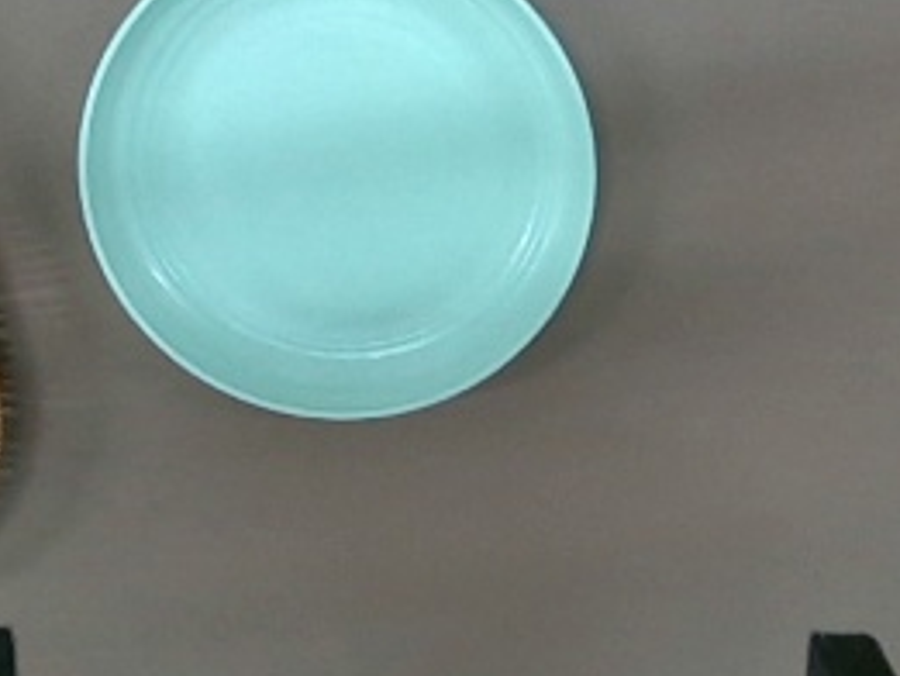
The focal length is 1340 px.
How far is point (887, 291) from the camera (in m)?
0.555
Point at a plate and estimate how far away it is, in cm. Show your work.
Pixel: (339, 167)
Edges: (81, 169), (598, 169)
Size in pixels = 598 − 81 = 517 px
Actual size ≈ 19.8 cm
Distance = focal length × actual size / size in pixels = 1340 × 19.8 / 517 = 51.3 cm
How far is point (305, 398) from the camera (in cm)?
53.9
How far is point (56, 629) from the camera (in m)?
0.582
